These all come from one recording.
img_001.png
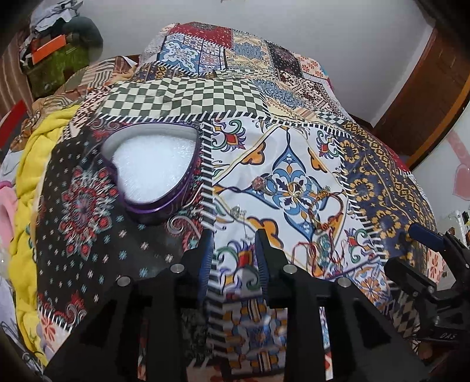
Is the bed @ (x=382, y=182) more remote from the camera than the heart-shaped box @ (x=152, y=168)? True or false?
true
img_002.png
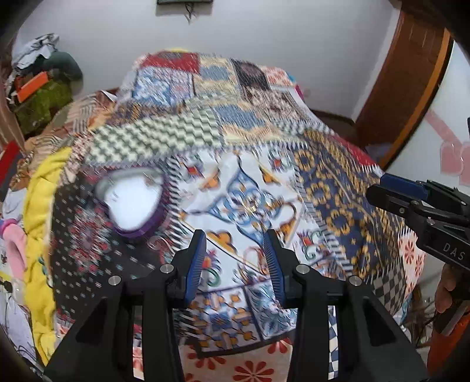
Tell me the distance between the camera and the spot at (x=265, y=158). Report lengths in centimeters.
28.7 cm
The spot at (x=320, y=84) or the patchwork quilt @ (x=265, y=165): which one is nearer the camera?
the patchwork quilt @ (x=265, y=165)
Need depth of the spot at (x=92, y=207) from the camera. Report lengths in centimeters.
20.2 cm
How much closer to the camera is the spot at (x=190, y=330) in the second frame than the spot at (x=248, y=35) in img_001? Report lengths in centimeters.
41.6 cm
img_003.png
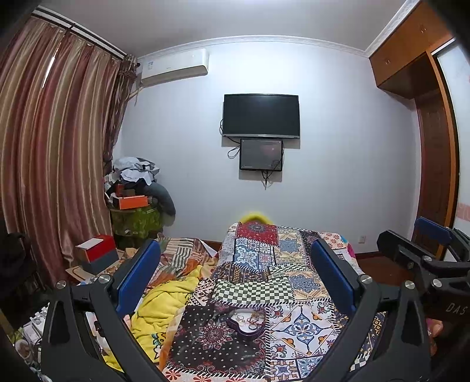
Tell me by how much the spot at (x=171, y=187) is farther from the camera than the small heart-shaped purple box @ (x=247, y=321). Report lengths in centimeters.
148.6 cm
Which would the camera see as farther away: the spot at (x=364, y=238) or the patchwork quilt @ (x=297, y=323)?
the spot at (x=364, y=238)
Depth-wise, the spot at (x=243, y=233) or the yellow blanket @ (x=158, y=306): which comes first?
the yellow blanket @ (x=158, y=306)
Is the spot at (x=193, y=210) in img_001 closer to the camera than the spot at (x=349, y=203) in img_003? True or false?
true
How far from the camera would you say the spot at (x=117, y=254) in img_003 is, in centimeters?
100.3 cm
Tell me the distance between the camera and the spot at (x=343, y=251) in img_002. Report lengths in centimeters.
19.7 cm
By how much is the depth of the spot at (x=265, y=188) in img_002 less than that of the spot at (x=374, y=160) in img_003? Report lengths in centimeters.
124.4 cm
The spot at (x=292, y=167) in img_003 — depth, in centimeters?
167.1 cm
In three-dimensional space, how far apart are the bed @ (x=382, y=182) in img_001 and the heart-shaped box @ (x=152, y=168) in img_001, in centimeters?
30.5 cm
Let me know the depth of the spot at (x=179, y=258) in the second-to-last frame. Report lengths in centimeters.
8.7 cm
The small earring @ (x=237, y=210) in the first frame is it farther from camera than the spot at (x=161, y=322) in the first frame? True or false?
true
